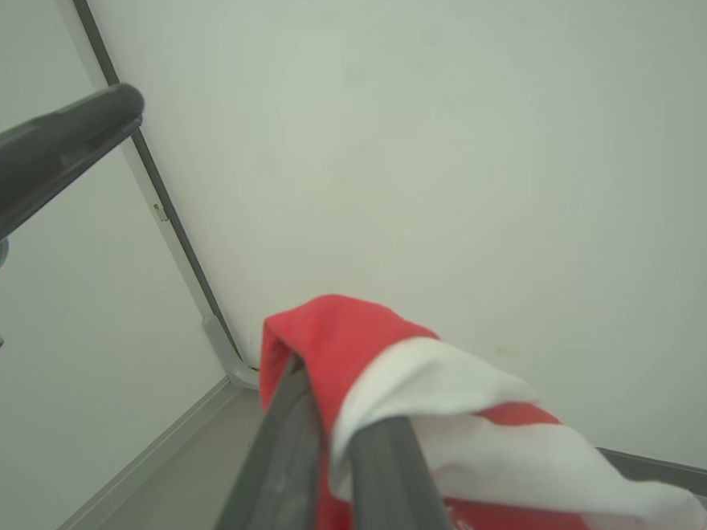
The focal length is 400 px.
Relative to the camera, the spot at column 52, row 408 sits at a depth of 63.5 cm.
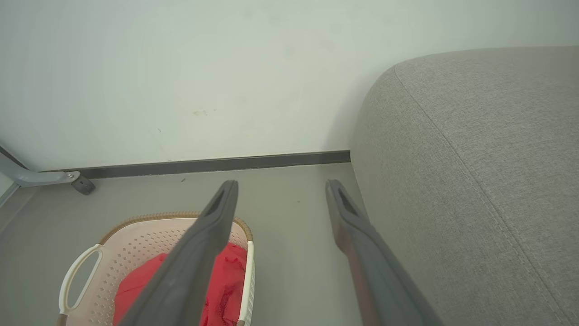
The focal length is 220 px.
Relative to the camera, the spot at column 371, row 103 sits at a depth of 39.2 cm.
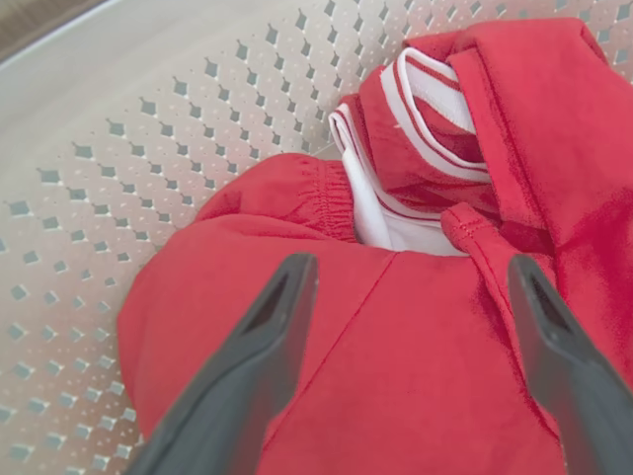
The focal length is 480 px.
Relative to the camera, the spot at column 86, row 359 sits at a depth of 19.4 cm.
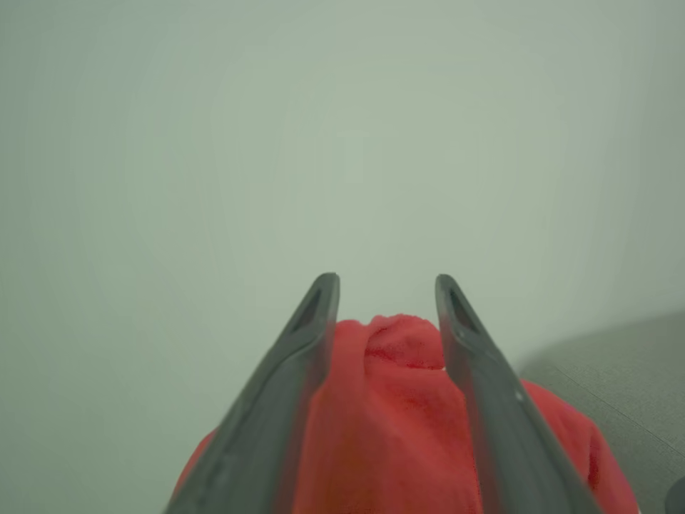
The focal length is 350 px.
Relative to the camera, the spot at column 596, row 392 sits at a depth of 50.1 cm.
